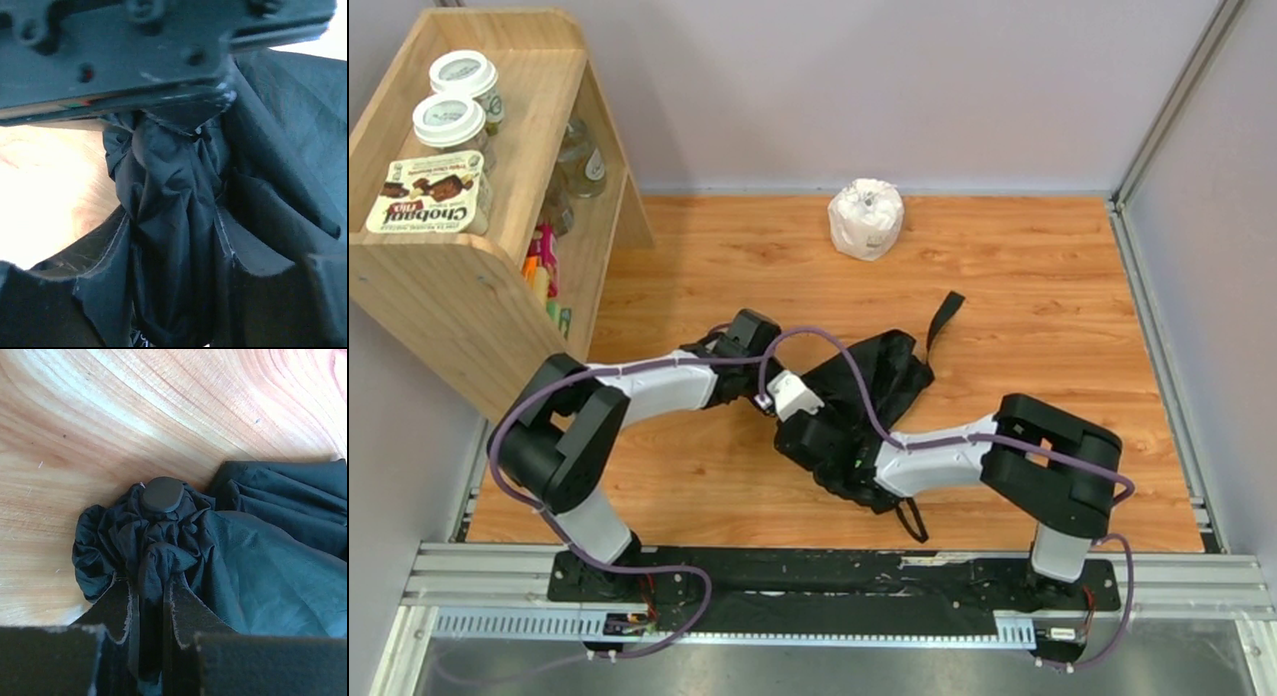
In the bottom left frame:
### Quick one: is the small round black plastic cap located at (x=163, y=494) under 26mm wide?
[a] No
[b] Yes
[b]

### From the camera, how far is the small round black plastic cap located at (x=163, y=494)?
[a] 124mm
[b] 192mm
[a]

